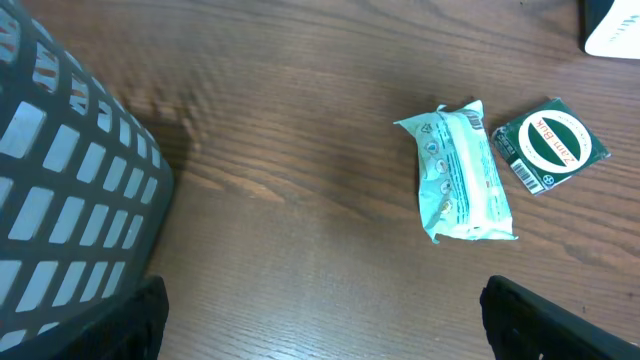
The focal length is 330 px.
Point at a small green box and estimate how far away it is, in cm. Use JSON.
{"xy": [547, 145], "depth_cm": 26.6}
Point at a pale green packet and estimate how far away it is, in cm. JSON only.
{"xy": [465, 213], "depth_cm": 24.7}
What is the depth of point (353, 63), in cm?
33.5
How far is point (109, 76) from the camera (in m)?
0.359
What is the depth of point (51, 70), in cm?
15.8
